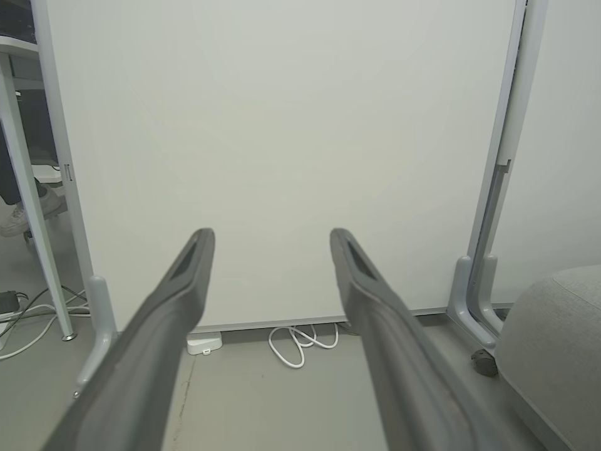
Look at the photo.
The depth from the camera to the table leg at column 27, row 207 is 744 millimeters.
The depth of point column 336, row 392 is 727 millimeters.
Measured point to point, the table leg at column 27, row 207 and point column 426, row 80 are 1035 millimeters apart.
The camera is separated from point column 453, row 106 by 706 millimeters.
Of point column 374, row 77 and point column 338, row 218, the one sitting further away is point column 338, row 218.
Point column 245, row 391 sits 719 millimeters from the camera.
